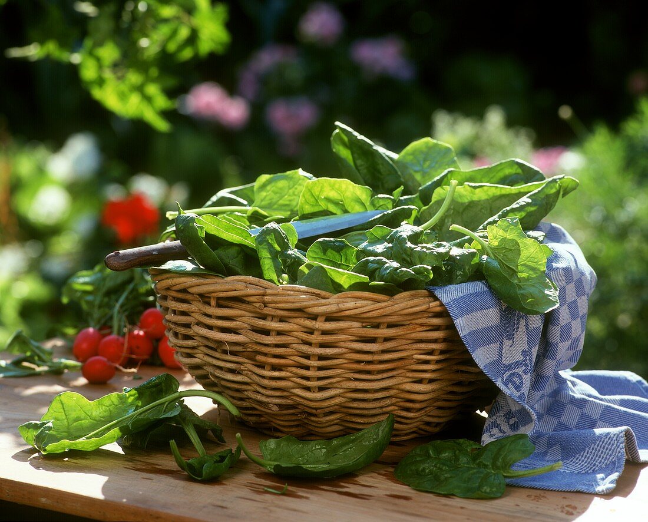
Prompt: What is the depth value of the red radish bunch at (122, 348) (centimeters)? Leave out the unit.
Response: 115

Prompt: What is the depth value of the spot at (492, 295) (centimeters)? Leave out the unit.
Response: 91

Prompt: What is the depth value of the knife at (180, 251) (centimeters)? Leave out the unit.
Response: 96

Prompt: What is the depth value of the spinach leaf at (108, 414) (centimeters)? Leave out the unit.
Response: 93

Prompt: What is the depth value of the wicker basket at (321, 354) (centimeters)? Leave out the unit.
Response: 89

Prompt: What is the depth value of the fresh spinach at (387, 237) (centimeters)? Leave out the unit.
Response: 92

